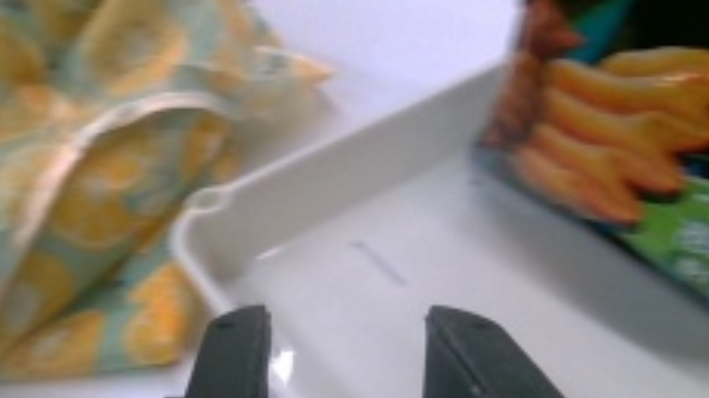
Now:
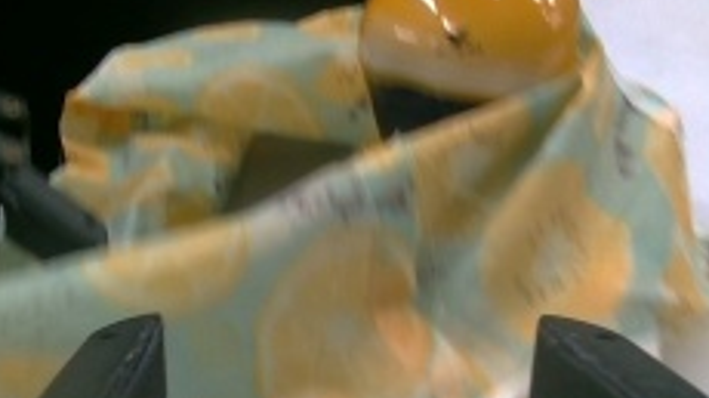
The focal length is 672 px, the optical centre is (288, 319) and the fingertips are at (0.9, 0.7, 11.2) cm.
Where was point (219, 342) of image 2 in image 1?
out of view
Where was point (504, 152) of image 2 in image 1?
out of view
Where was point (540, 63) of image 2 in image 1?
out of view
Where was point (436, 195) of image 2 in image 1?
[49, 3]
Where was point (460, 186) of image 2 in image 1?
[70, 0]
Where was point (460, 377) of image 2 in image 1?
[72, 118]
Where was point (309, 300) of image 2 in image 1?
out of view
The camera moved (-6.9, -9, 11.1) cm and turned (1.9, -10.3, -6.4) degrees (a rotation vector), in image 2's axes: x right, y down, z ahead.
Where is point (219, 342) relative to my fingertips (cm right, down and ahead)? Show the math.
Match in image 1: out of view, so can't triangulate
Estimated depth ≈ 14.2 cm
Right of the camera = (x - centre x) × depth / focal length = (219 - 288) × 14.2 / 672 = -1.5 cm
Down from the camera = (y - centre y) × depth / focal length = (342 - 319) × 14.2 / 672 = 0.5 cm
From the fingertips = (right, down, depth) - fingertips = (-1.5, 0.5, 14.2) - (0.9, 0.7, 11.2) = (-2.4, -0.2, 3.0) cm
Between the fingers? no
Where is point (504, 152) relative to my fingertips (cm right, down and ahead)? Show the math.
Match in image 1: out of view, so can't triangulate
Estimated depth ≈ 16.9 cm
Right of the camera = (x - centre x) × depth / focal length = (504 - 288) × 16.9 / 672 = 5.4 cm
Down from the camera = (y - centre y) × depth / focal length = (152 - 319) × 16.9 / 672 = -4.2 cm
From the fingertips = (right, down, depth) - fingertips = (5.4, -4.2, 16.9) - (0.9, 0.7, 11.2) = (4.5, -4.9, 5.7) cm
Between the fingers? no
